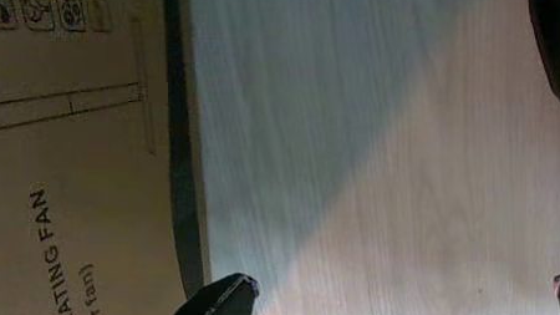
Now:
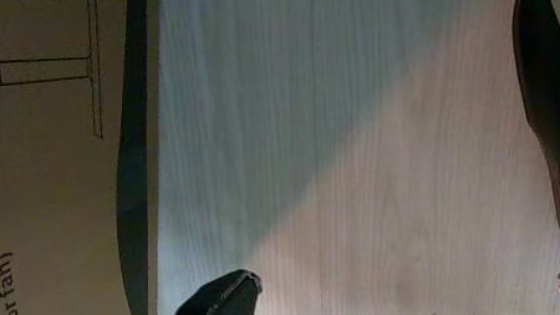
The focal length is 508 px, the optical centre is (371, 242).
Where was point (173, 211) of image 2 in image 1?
[222, 219]
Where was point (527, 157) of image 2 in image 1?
[553, 127]
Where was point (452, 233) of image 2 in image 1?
[488, 210]
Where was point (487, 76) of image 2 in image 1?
[506, 54]
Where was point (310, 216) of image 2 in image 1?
[351, 209]
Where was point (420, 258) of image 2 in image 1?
[459, 238]
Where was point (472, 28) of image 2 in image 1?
[486, 10]
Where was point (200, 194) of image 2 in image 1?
[246, 200]
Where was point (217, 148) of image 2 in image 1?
[257, 155]
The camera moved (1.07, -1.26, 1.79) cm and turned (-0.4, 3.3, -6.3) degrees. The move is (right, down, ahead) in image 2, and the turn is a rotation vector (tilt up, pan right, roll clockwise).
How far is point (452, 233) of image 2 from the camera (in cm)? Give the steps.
In image 1: (488, 210)
Lens distortion: small
Without the rotation = (488, 210) rotated by (0.4, -3.3, 6.3) degrees = (461, 218)
Shift in y = 218 - 233 = -15 px
Pixels from centre = 218 - 242 = -24 px
Depth = (focal length × move down - pixels from centre × move ahead) / shift = (508 × (-1.26) - (-24) × 1.79) / (-15) = (-640.08 - (-42.96)) / (-15) = -597.12 / (-15) = 39.8 cm
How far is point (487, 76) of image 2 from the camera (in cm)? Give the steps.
In image 1: (506, 54)
Lens distortion: small
Without the rotation = (506, 54) rotated by (0.4, -3.3, 6.3) degrees = (495, 67)
Shift in y = 67 - 76 = -9 px, too small to triangulate
Depth by eye ≈ 35.0 cm
